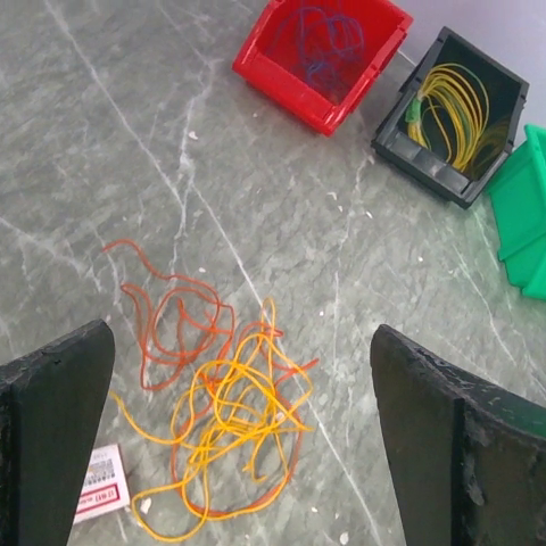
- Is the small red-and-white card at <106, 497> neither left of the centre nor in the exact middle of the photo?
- no
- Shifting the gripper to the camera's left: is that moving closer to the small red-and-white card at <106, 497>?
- yes
